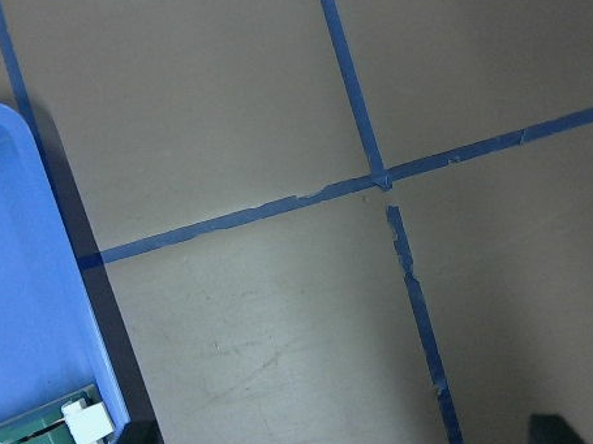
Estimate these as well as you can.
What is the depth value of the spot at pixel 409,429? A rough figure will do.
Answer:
17 in
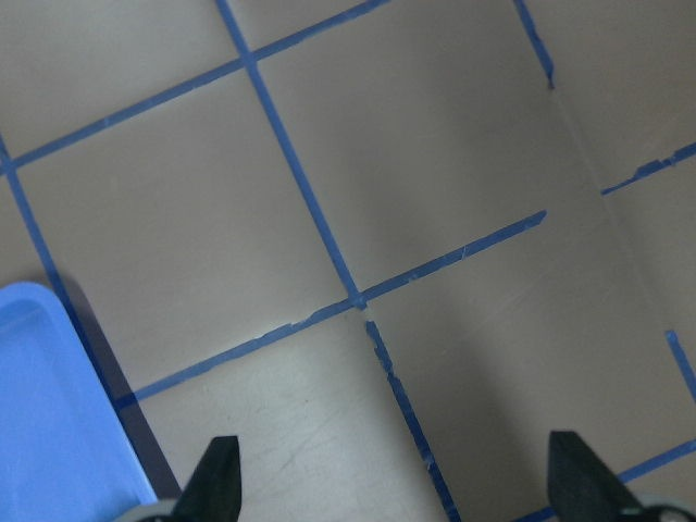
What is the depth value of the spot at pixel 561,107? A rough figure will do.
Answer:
18 in
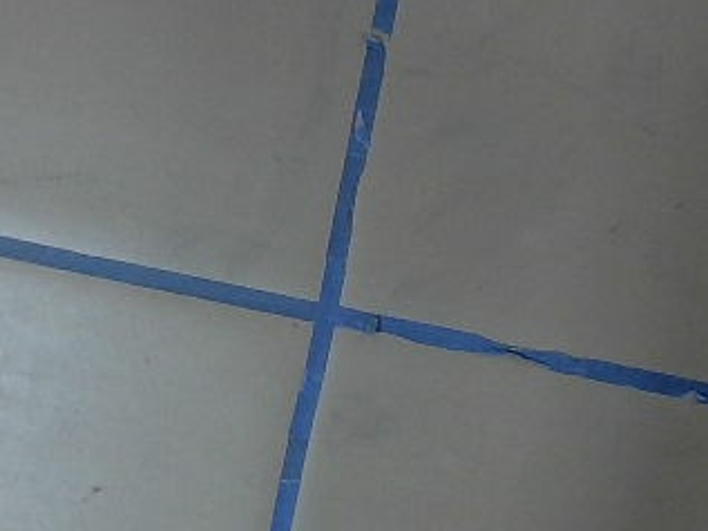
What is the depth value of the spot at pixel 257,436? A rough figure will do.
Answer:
20 in
